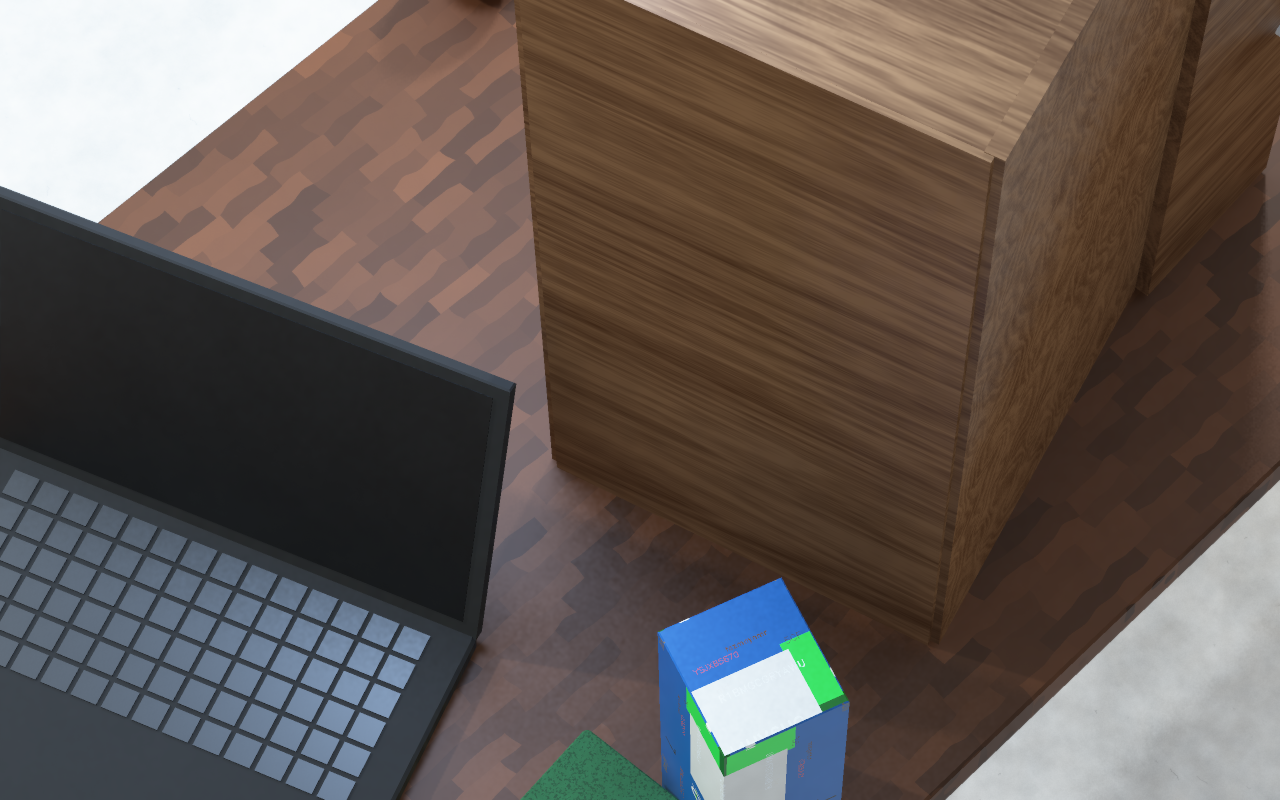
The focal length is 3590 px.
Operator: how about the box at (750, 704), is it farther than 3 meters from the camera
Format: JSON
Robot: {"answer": false}
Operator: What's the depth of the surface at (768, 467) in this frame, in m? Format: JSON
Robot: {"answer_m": 1.92}
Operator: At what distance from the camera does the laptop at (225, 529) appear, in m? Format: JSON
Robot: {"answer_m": 2.03}
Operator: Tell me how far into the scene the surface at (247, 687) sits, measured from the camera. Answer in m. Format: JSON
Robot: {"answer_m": 1.99}
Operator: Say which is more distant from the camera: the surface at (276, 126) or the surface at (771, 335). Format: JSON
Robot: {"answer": "surface at (276, 126)"}
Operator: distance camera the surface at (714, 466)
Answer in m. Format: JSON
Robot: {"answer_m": 1.96}
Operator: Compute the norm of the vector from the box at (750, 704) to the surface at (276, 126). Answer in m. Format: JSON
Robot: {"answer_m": 0.58}
